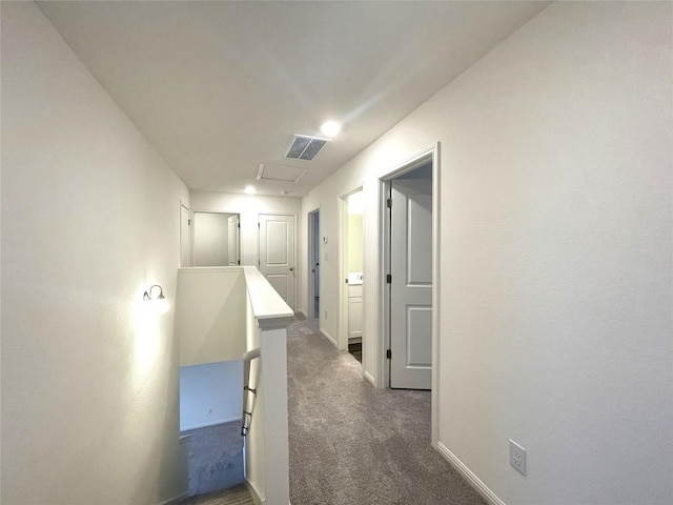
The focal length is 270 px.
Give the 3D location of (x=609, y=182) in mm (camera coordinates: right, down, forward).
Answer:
(999, -256, 985)

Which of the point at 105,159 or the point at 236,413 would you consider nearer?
the point at 105,159

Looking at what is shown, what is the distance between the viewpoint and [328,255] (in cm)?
413

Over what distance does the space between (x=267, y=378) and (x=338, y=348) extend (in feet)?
8.43

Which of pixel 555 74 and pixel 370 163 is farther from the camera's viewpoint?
pixel 370 163

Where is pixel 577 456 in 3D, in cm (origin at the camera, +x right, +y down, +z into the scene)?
(98, 82, 109)

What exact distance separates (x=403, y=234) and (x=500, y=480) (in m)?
1.86

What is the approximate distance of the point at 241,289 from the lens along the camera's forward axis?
12.7 feet

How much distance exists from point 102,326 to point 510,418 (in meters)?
2.29

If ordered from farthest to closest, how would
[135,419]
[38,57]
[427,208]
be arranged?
[427,208]
[135,419]
[38,57]

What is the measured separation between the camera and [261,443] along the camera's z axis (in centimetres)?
146

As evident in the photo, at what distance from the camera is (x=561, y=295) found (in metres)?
1.15

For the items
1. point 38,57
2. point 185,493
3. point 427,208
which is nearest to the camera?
point 38,57

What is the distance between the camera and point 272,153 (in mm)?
2998

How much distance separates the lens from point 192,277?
384 cm

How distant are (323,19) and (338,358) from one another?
3.26 metres

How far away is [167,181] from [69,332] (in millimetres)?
2566

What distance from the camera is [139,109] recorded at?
1986 millimetres

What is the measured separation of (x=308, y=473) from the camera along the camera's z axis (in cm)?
169

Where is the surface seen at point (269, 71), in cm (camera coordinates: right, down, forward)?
(-38, -105, 155)

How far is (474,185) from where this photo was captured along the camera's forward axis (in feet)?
5.14

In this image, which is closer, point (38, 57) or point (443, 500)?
point (38, 57)

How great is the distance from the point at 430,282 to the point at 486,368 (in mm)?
1230
